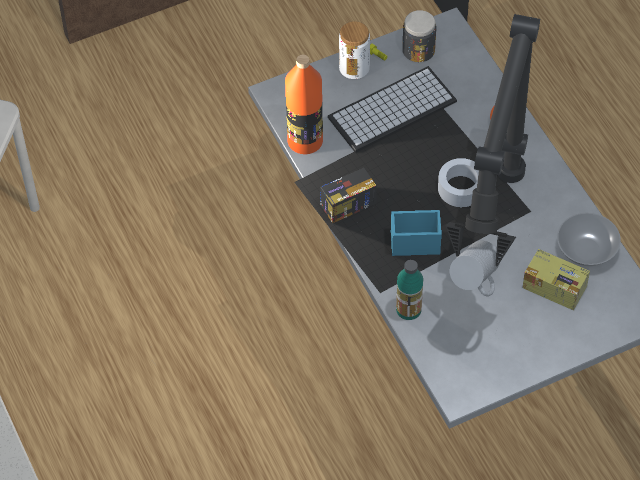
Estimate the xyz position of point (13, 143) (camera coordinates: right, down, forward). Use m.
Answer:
(-0.917, -0.289, 5.770)

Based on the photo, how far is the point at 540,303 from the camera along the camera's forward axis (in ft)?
14.780

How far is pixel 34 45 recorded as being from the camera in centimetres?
598.6

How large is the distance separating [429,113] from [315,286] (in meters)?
0.843

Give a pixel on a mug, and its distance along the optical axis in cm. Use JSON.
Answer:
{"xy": [475, 267], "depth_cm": 421.1}

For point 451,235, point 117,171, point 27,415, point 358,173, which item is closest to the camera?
point 451,235

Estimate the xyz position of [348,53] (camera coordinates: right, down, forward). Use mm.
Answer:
(71, -465, 4809)

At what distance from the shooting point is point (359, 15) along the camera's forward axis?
6.040 metres

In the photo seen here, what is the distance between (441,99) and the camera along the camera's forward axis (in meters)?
4.831

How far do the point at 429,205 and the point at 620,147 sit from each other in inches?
49.32

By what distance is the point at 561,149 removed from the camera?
573.3 cm

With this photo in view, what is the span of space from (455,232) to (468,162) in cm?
46.1

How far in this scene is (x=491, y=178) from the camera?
13.722 feet

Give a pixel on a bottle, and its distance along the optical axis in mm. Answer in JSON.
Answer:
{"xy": [304, 107], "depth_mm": 4608}

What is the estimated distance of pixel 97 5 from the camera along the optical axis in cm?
590.4

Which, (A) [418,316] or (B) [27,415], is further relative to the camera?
(B) [27,415]

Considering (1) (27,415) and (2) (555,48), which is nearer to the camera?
(1) (27,415)

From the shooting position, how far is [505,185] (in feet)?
15.416

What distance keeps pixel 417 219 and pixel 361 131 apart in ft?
1.065
